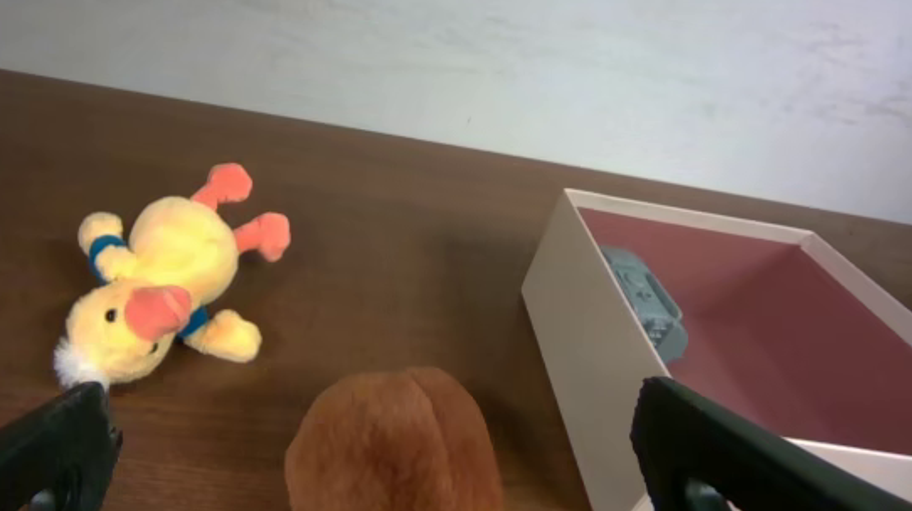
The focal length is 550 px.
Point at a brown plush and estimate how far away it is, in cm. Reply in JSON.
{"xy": [391, 453], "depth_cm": 18.9}
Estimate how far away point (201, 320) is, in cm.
30.2
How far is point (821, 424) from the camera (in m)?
0.36
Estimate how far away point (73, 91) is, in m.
0.56
